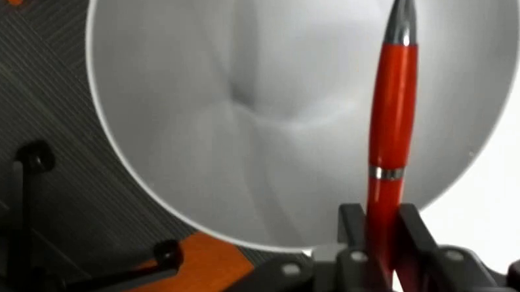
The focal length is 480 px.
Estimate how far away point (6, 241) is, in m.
1.174
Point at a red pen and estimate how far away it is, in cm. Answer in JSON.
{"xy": [394, 94], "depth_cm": 13.9}
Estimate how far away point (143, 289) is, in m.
1.308
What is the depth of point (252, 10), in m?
0.235
